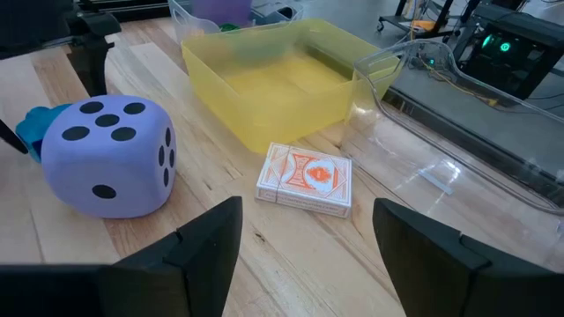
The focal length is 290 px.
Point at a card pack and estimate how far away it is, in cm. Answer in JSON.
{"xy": [306, 180], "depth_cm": 28.4}
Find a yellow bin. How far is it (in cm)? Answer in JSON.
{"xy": [273, 79], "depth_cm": 45.4}
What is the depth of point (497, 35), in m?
2.224
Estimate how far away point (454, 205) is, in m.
0.309
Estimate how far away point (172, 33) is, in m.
0.536
